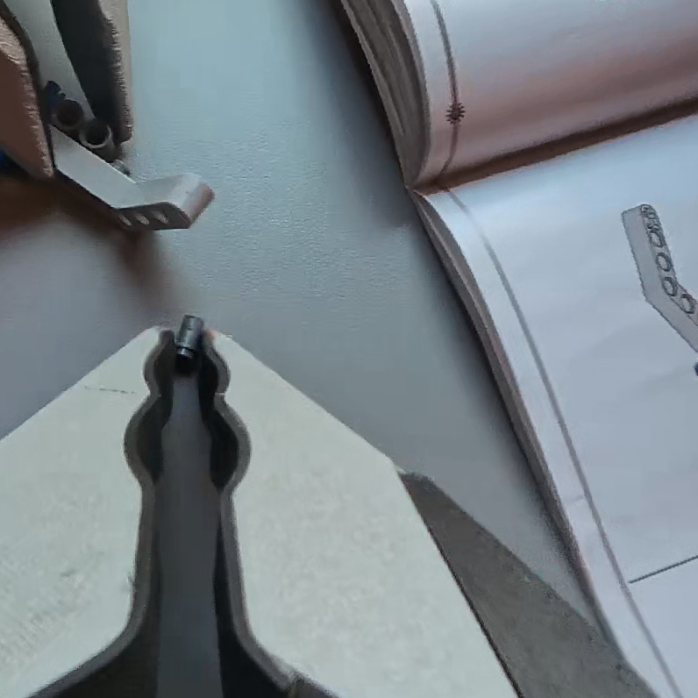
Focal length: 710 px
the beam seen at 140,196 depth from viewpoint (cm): 14.6
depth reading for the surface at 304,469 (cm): 9.6
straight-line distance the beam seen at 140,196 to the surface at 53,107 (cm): 3.5
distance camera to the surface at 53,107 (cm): 15.6
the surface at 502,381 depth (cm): 16.5
